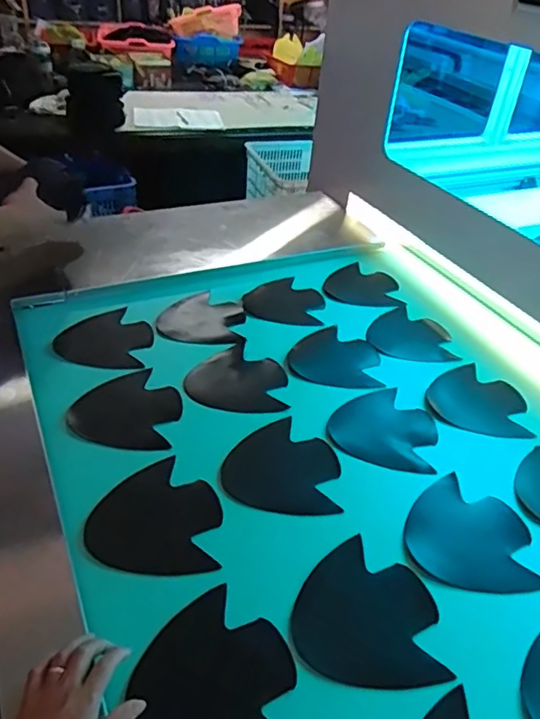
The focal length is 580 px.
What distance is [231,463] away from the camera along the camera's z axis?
2.964ft

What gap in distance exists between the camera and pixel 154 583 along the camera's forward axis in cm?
72.8

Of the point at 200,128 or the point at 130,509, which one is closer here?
the point at 130,509

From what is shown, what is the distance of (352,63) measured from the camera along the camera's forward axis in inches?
65.87

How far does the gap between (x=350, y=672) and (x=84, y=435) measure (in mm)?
531

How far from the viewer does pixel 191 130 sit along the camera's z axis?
8.504 feet

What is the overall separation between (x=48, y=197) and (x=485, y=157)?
154.7 cm

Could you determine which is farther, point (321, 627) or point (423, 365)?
point (423, 365)

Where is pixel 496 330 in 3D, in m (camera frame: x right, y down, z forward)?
(0.497, -0.063, 1.266)

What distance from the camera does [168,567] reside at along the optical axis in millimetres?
754

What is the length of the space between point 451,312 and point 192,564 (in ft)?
2.78

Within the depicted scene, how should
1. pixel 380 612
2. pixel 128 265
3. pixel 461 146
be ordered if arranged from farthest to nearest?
pixel 461 146
pixel 128 265
pixel 380 612

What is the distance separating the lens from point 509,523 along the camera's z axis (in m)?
0.85

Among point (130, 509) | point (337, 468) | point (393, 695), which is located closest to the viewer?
point (393, 695)

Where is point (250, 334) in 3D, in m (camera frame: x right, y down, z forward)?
(-0.040, -0.052, 1.193)

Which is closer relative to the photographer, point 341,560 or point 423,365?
point 341,560

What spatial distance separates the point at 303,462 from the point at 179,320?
0.46 meters

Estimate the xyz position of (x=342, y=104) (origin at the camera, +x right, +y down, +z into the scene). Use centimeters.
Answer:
(21.8, -77.2, 173.9)

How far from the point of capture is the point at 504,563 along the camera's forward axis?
79.7 centimetres

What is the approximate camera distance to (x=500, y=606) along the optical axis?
0.75 metres

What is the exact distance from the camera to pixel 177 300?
1.27 m

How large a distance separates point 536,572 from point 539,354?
551mm

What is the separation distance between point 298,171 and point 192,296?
1.19 meters
